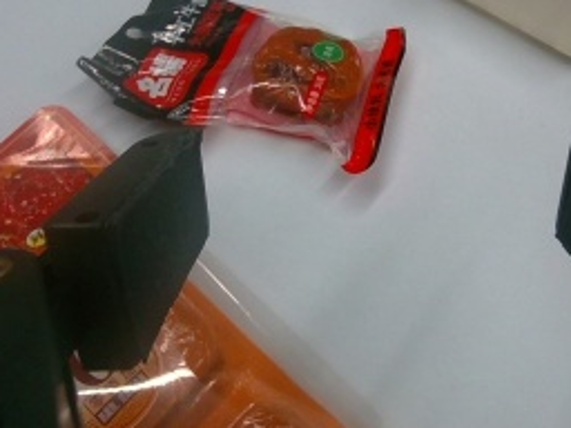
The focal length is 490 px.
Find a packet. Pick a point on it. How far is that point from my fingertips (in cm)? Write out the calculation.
Where the fingertips would meet: pixel (376, 157), depth ≈ 10.8 cm
Packet: pixel (208, 61), depth ≈ 25.7 cm
Ahead = object depth - fingertip depth = 25.7 - 10.8 = 14.9 cm
Right of the fingertips ≈ -8.2 cm
Down from the fingertips ≈ -5.8 cm
Total distance = √(ahead² + right² + down²) = √(14.9² + (-8.2)² + (-5.8)²) = 18.0 cm
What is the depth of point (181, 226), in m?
0.090
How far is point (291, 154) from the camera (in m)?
0.247
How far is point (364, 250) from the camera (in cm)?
22.1
